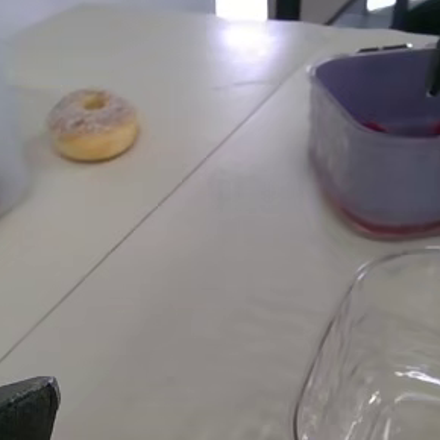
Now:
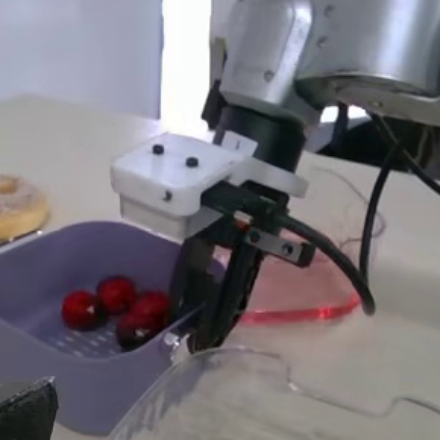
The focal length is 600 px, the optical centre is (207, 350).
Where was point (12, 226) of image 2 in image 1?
[107, 144]
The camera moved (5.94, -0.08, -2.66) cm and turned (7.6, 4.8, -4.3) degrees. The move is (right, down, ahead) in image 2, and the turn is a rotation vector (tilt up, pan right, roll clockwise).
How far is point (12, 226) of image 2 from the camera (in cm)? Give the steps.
Match in image 1: (107, 144)
Lens distortion: small
Corrected for the turn = (107, 144) rotated by (-7.6, -4.8, 4.3) degrees = (72, 218)
Parallax in x = 72 - 12 = 60 px
Pixels from centre = 72 - 207 = -135 px
Depth = (focal length * move right - pixels from centre * move ahead) / parallax = (600 * 5.94 - (-135) * (-2.66)) / 60 = (3564 - 359.1) / 60 = 3204.9 / 60 = 53.4 cm
